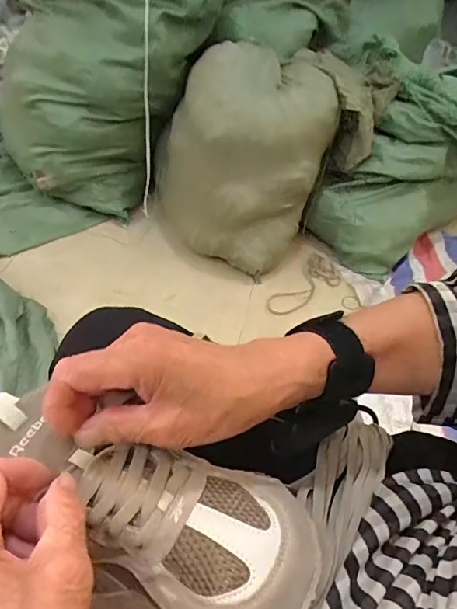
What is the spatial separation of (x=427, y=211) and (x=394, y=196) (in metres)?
0.177

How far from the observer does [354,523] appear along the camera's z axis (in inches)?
11.74

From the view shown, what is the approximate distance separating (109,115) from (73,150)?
0.149m

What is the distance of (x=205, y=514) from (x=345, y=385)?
115 millimetres

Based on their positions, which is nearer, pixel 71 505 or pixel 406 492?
pixel 71 505

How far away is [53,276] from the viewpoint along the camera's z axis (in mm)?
1186

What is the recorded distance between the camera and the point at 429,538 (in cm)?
27.1

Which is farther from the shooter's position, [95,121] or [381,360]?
[95,121]

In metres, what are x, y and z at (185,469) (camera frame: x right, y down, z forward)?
(-0.026, 0.098, 0.269)

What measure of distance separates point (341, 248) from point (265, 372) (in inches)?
41.34

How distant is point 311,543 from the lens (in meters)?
0.253

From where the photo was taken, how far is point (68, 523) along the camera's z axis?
0.202 meters

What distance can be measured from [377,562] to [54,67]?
1.300 m

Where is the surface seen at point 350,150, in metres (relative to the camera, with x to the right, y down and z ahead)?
(0.309, -0.392, 1.150)

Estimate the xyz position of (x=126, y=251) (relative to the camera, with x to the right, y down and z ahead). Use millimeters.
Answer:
(-282, -147, 1249)

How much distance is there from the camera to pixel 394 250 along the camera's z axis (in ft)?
4.009

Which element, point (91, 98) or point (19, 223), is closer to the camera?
point (91, 98)

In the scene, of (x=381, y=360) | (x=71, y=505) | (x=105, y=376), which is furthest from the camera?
(x=381, y=360)

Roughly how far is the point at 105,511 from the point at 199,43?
4.203 ft

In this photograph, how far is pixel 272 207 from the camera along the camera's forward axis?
3.664 ft

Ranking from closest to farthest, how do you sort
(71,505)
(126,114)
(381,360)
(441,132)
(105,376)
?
1. (71,505)
2. (105,376)
3. (381,360)
4. (441,132)
5. (126,114)

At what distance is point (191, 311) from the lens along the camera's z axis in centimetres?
109.0

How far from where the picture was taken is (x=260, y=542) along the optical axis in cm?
23.6
